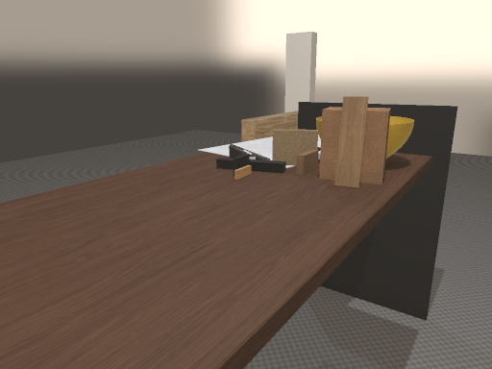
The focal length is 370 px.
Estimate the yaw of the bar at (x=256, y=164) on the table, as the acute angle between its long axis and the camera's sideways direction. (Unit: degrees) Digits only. 20
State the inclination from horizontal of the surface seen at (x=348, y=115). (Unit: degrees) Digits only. 74
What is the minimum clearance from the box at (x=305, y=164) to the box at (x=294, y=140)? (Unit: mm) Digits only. 14
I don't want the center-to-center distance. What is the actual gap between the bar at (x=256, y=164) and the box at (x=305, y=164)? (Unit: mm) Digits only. 32
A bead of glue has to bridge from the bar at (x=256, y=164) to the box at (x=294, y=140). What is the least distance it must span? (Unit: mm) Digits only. 48
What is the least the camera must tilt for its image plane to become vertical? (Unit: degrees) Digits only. 16
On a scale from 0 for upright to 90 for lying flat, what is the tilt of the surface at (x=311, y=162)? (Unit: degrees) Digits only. 0
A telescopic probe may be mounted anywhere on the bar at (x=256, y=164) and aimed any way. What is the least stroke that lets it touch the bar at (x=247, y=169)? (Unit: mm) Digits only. 23
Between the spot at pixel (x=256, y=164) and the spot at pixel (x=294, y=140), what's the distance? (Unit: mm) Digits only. 122
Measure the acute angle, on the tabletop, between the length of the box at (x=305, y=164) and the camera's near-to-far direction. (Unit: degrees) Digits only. 36
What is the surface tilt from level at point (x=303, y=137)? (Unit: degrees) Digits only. 90
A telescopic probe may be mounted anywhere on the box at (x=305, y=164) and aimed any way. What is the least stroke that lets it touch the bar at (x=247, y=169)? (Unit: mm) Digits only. 105
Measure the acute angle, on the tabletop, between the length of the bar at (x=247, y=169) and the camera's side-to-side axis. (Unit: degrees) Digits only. 58
